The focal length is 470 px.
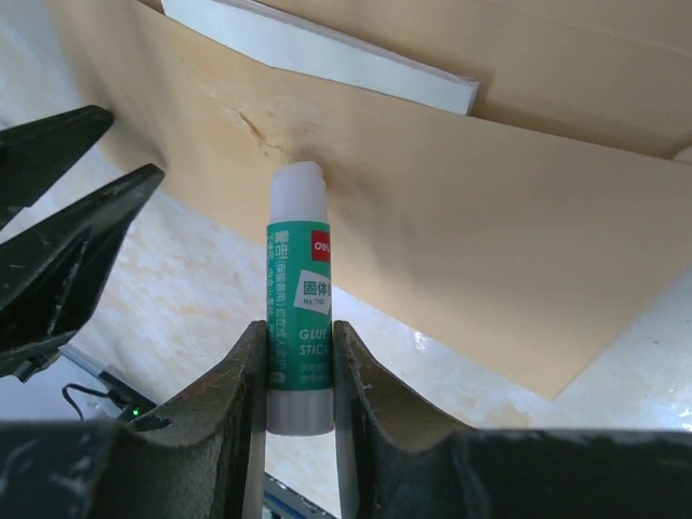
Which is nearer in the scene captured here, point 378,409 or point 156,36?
point 378,409

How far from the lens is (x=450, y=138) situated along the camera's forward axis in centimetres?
11.6

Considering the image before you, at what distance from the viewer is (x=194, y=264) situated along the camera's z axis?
0.799 ft

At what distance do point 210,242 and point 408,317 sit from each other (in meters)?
0.103

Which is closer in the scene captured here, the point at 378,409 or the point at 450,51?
the point at 378,409

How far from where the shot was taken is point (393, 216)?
14.3 centimetres

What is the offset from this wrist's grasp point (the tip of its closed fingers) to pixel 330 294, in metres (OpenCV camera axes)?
(0.008, -0.011, -0.010)

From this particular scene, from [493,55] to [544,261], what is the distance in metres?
0.054

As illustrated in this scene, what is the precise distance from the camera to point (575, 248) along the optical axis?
0.117m

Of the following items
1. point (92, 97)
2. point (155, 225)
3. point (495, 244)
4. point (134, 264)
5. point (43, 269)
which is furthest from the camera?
point (134, 264)

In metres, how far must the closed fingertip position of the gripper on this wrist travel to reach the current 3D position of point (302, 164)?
0.050

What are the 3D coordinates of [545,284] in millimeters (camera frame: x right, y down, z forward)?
(53, 7, 129)

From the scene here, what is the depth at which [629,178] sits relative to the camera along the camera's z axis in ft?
0.327

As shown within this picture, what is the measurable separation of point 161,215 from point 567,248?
0.603 feet

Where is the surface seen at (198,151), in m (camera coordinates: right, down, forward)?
(-0.057, -0.041, 0.176)

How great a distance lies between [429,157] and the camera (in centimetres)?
12.2

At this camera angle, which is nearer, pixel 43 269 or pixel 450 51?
pixel 450 51

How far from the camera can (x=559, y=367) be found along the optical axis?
0.479ft

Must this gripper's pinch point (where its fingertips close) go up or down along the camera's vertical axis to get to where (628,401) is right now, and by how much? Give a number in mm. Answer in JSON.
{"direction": "down", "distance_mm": 20}

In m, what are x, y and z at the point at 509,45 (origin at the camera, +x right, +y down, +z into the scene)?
(0.033, -0.043, 0.095)

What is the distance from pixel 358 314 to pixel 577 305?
8.4 centimetres

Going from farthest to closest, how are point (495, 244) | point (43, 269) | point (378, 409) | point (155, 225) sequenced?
point (155, 225), point (43, 269), point (495, 244), point (378, 409)

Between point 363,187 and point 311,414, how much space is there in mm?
67

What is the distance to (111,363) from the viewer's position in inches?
22.25

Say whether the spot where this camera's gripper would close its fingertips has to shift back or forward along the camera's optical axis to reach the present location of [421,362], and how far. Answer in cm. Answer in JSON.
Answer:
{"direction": "forward", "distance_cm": 3.8}

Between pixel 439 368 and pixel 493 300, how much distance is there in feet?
0.162

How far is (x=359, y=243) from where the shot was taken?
0.523 feet
